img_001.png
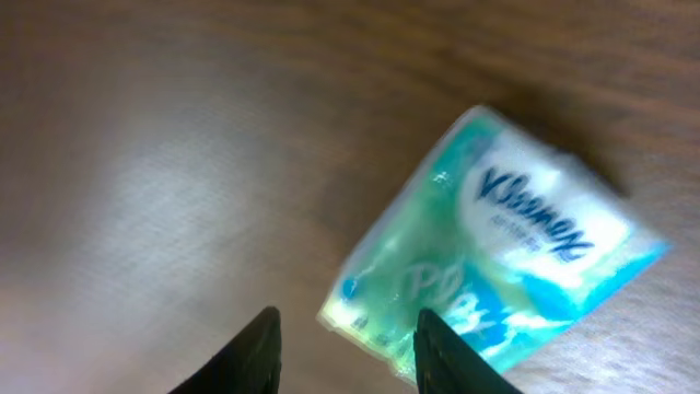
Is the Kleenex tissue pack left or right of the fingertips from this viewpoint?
Right.
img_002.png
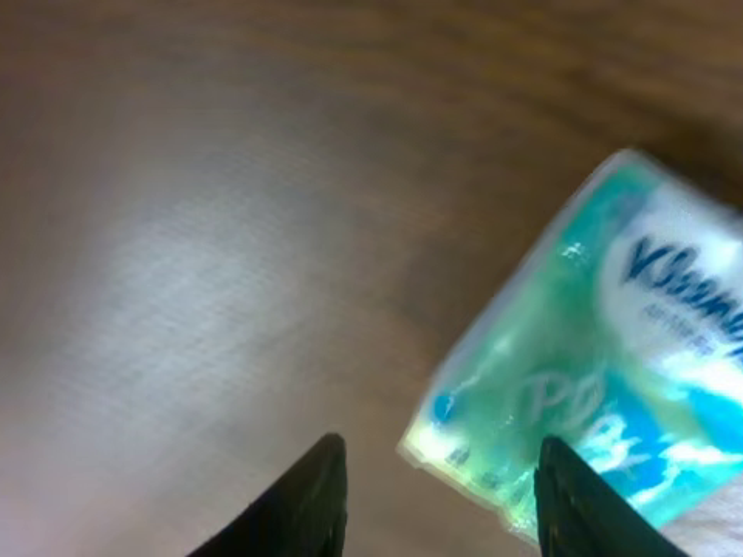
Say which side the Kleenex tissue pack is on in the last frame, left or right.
Right.
